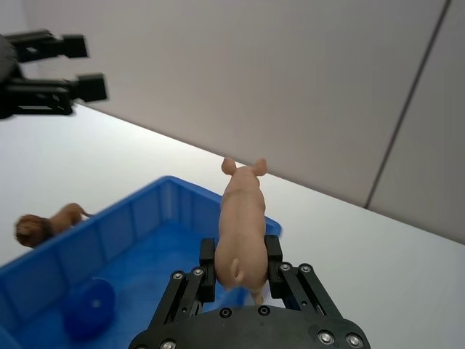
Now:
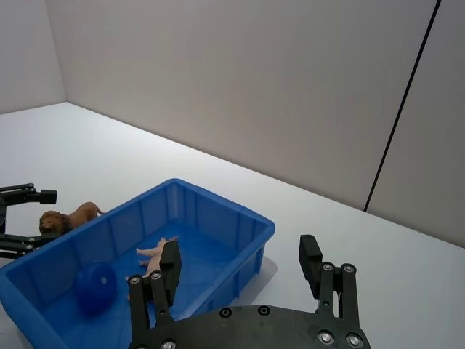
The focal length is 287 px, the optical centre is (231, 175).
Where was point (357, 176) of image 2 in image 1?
[358, 172]
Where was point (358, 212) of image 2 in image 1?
[360, 210]
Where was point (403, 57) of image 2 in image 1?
[412, 47]
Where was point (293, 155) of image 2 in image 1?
[292, 151]
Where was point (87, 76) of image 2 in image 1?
[68, 65]
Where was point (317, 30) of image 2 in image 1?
[320, 16]
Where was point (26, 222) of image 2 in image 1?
[1, 225]
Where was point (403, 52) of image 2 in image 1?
[413, 41]
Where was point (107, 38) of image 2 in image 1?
[90, 23]
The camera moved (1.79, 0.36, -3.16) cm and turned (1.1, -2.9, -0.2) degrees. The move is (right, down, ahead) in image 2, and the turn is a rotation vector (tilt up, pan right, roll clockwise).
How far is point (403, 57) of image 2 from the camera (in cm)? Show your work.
Same point in image 1: (412, 47)
Lens distortion: small
Without the rotation = (412, 47) rotated by (-1.1, 2.9, 0.2) degrees = (432, 50)
Parallax in x = 432 - 403 = 29 px
Pixels from centre = 432 - 231 = 201 px
Depth = (focal length · move right - pixels from centre · move ahead) / parallax = (287 · 1.79 - 201 · (-3.16)) / 29 = (513.73 - (-635.16)) / 29 = 1148.89 / 29 = 39.6 cm
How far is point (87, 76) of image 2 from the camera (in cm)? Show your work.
Same point in image 1: (68, 65)
Lens distortion: small
Without the rotation = (68, 65) rotated by (-1.1, 2.9, 0.2) degrees = (88, 74)
Parallax in y = 74 - 76 = -2 px, too small to triangulate
Estimated depth ≈ 83.3 cm
